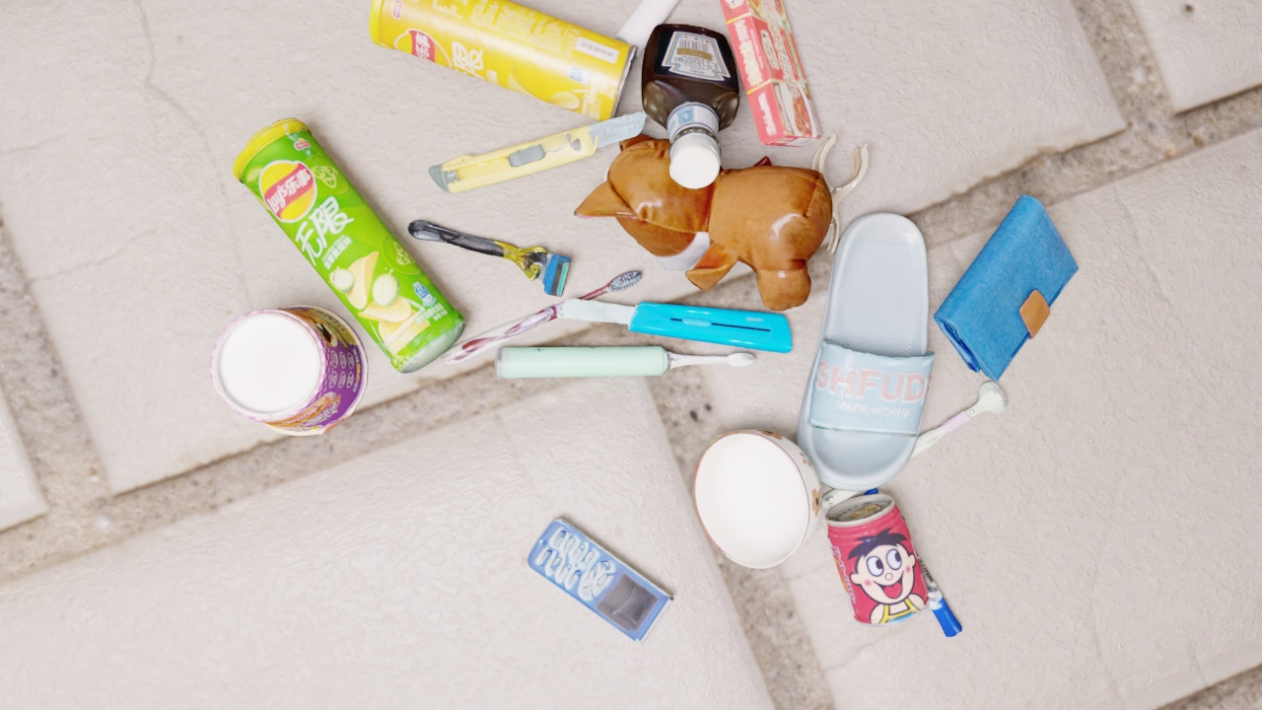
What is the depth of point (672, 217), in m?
0.680
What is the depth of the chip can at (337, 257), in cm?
73.9
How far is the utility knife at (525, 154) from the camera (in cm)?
76.4
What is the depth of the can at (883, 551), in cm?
76.1
